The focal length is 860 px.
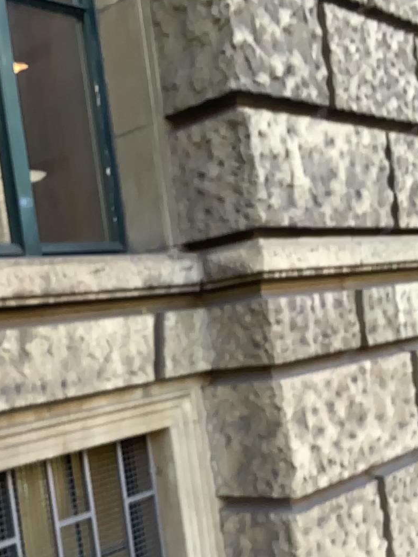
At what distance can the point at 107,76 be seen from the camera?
3571 millimetres

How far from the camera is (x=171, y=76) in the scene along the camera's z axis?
344 cm

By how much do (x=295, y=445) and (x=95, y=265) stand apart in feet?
3.47

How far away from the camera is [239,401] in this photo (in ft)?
11.0

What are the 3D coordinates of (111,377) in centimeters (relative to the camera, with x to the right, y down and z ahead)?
(-34, 35, 299)

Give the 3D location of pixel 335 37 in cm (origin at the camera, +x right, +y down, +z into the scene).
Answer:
(54, -104, 388)

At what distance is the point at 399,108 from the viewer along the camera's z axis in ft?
14.1

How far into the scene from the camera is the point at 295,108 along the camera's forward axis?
11.6ft

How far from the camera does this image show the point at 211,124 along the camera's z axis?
10.9 feet

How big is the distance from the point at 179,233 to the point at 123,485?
100 cm

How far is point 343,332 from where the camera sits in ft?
12.0

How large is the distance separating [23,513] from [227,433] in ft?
3.02

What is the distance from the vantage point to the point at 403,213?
4118 mm

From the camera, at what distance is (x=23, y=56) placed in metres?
4.56

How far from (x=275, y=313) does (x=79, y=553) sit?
1.16m

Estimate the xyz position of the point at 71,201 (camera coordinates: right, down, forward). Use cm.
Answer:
(-74, -42, 462)
